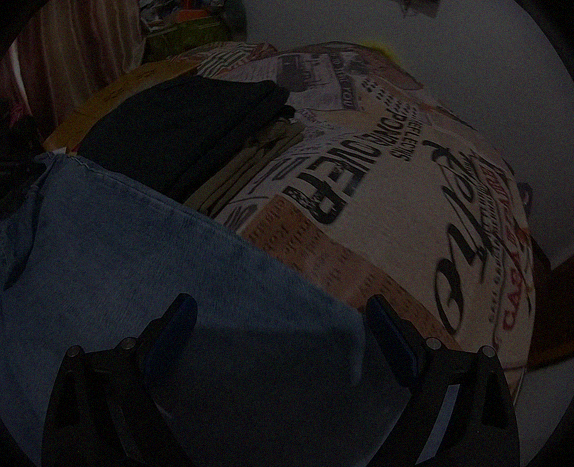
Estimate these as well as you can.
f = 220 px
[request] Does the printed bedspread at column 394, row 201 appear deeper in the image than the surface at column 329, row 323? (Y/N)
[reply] Y
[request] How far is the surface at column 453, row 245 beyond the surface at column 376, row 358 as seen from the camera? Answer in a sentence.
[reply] The surface at column 453, row 245 sits 3.5 cm further back.
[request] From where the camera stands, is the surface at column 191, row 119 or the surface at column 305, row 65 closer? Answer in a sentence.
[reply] It looks like the surface at column 191, row 119 is nearer.
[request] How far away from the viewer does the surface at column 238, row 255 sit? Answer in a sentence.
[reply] The camera is 11.6 cm from the surface at column 238, row 255.
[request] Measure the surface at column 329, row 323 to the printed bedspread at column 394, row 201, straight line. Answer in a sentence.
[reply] I'd say 10.7 cm.
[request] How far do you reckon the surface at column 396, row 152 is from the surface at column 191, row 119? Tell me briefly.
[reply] Just about 21.0 cm.
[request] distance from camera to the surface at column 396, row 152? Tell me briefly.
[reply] Looks like 19.4 cm.
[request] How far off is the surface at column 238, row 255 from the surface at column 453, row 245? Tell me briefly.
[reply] Around 16.9 cm.
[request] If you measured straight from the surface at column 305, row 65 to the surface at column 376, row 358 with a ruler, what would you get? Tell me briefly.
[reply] About 49.6 cm, straight-line.
